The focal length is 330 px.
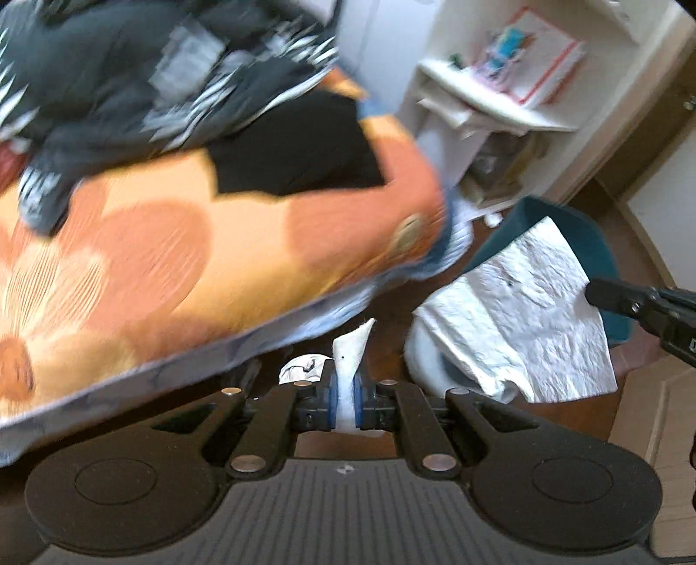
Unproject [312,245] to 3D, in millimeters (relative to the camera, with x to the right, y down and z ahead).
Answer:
(-39, -50, 374)

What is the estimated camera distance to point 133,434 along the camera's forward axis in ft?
0.202

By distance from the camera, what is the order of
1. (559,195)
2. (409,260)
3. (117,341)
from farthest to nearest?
(559,195) → (409,260) → (117,341)

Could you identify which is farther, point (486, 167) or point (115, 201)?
point (486, 167)

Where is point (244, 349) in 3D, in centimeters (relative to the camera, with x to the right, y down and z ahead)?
(-13.4, 7.8, 41.0)

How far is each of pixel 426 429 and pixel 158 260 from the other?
13.04 inches

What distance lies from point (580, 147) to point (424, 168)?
84.1cm

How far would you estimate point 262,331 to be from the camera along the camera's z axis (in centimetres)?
40.2

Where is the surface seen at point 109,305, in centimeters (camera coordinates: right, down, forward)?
(-24.7, 1.7, 27.5)

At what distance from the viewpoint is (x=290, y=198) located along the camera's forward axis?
14.98 inches

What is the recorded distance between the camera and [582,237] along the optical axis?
18.13 inches

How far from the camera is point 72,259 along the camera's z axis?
0.279m

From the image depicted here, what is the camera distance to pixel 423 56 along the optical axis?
0.656 metres

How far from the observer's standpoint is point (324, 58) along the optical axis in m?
0.427

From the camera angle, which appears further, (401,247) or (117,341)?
(401,247)

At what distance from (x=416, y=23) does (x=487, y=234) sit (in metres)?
0.716

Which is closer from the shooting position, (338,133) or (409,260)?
(338,133)

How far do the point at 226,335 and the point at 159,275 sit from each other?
101 mm

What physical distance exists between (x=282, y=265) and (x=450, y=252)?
0.325 metres

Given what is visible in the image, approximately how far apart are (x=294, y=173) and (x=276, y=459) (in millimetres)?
364

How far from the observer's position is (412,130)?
0.876 m

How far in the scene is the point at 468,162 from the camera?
905mm

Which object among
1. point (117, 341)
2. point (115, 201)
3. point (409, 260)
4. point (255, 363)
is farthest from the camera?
point (255, 363)
